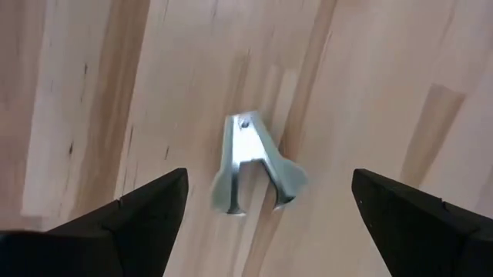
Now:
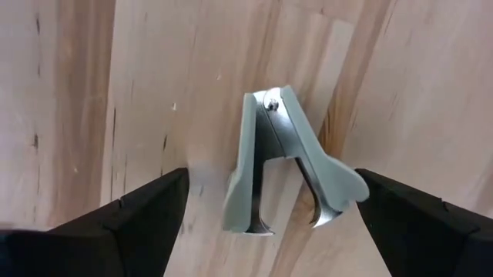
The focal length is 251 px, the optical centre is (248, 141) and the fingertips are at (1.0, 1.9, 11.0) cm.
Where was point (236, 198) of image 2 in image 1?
[220, 187]
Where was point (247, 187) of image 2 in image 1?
[228, 180]
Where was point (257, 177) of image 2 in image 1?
[235, 175]
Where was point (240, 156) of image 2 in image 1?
[222, 160]
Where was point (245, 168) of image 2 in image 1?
[226, 166]
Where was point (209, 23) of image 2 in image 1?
[202, 69]
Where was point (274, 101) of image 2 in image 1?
[246, 121]
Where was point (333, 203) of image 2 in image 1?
[288, 191]
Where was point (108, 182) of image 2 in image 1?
[121, 184]
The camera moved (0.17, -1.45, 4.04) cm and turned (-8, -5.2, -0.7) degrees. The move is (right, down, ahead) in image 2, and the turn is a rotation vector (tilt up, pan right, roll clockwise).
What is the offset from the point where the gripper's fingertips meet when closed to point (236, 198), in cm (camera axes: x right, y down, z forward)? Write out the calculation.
Same point in image 1: (220, 187)
Lens distortion: small
With the camera's turn undone = (220, 187) rotated by (8, 5.2, 0.7) degrees = (243, 151)
Parallax in y = 151 - 198 = -47 px
Pixels from centre = 151 - 141 = 10 px
Depth = (focal length · move down - pixels from centre · move ahead) / parallax = (251 · (-1.45) - 10 · 4.04) / (-47) = (-363.95 - 40.4) / (-47) = -404.35 / (-47) = 8.6 cm
Right of the camera = (x - centre x) · depth / focal length = (236 - 248) · 8.6 / 251 = -0.4 cm
Down from the camera = (y - centre y) · depth / focal length = (198 - 141) · 8.6 / 251 = 2.0 cm
Offset = (right, down, depth) - fingertips = (-0.4, 2.0, 8.6) - (1.0, 1.9, 11.0) = (-1.4, 0.1, -2.4) cm
If I closed now, would that point be between the fingertips? yes
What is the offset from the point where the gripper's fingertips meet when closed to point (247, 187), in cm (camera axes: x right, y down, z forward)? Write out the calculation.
Same point in image 1: (228, 180)
Lens distortion: small
With the camera's turn undone = (228, 180) rotated by (8, 5.2, 0.7) degrees = (251, 144)
Parallax in y = 144 - 187 = -43 px
Pixels from centre = 144 - 141 = 3 px
Depth = (focal length · move down - pixels from centre · move ahead) / parallax = (251 · (-1.45) - 3 · 4.04) / (-43) = (-363.95 - 12.12) / (-43) = -376.07 / (-43) = 8.7 cm
Right of the camera = (x - centre x) · depth / focal length = (247 - 248) · 8.7 / 251 = 0.0 cm
Down from the camera = (y - centre y) · depth / focal length = (187 - 141) · 8.7 / 251 = 1.6 cm
Offset = (right, down, depth) - fingertips = (0.0, 1.6, 8.7) - (1.0, 1.9, 11.0) = (-1.0, -0.3, -2.3) cm
If I closed now, would that point be between the fingertips? maybe
